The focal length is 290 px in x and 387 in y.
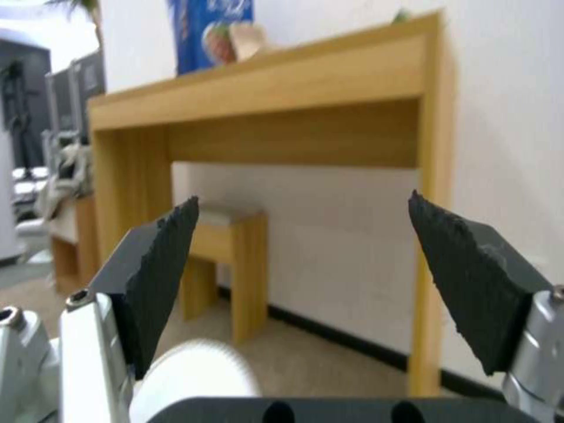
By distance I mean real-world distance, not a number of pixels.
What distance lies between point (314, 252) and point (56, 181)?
4.175ft

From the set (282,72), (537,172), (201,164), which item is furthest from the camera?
(201,164)

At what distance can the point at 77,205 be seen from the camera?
1.383 metres

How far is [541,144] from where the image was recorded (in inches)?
30.66

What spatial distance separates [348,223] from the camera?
113.8 cm

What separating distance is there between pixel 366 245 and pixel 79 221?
1353 mm

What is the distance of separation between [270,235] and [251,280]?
182 mm

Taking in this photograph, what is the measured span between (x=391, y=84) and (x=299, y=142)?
0.606 meters

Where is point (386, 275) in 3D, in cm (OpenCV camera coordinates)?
(38.6, 17.5, 106.9)

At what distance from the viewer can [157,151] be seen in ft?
5.037

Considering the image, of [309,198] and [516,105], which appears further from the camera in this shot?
[309,198]

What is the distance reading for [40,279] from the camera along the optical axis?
1706 mm

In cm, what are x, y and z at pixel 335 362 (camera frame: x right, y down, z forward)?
(20.2, 44.3, 112.4)

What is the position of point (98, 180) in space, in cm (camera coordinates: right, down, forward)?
(-85.2, -11.4, 130.8)

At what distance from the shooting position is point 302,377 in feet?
3.491

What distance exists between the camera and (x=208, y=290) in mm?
1499

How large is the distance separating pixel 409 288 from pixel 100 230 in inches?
53.05

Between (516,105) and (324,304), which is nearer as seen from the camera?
(516,105)

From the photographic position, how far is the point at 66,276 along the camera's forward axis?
61.82 inches

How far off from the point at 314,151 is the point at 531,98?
0.635 metres

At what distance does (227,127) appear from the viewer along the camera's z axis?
1.300 meters

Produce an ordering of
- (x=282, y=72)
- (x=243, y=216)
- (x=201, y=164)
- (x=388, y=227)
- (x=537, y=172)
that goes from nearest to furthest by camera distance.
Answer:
(x=282, y=72) < (x=537, y=172) < (x=388, y=227) < (x=243, y=216) < (x=201, y=164)

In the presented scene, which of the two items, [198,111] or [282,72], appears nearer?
[282,72]
